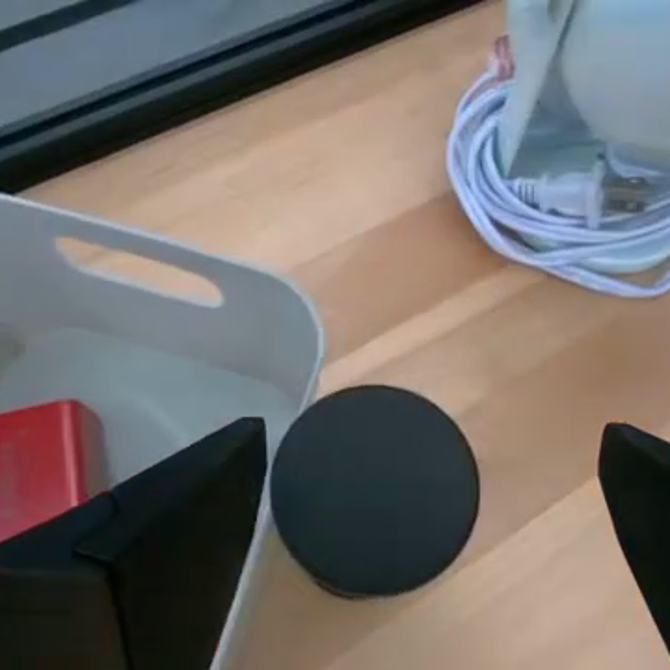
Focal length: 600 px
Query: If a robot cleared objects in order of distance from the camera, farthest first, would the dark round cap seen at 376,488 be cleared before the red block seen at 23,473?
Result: No.
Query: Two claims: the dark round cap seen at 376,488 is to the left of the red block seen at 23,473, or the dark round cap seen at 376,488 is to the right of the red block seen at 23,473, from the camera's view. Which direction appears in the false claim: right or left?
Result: Left.
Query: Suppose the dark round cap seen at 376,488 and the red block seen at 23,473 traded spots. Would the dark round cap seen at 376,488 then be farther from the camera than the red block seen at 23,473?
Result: Yes.
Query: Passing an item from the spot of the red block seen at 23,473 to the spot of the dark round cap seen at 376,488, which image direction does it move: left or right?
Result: Right.
